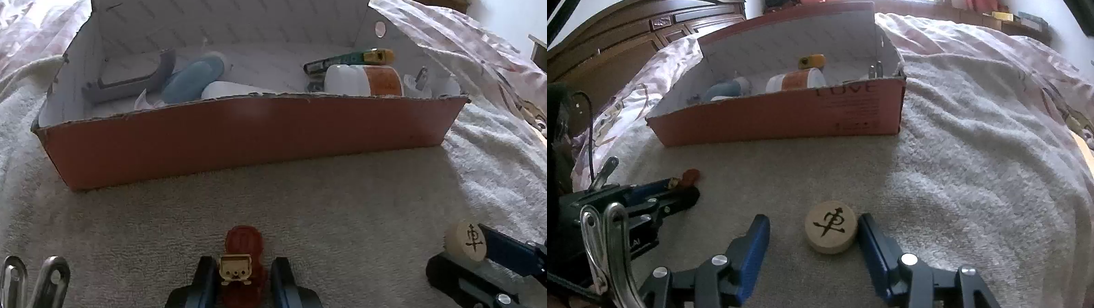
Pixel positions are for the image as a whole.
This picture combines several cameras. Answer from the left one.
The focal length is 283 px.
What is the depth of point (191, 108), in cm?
11.6
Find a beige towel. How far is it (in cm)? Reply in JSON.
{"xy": [108, 253], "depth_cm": 12.3}
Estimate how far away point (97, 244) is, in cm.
12.5
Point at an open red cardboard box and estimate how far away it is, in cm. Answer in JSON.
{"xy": [246, 142], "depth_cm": 14.2}
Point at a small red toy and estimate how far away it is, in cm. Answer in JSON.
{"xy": [244, 275], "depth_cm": 11.1}
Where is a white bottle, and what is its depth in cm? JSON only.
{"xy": [361, 80], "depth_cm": 14.9}
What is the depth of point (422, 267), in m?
0.128
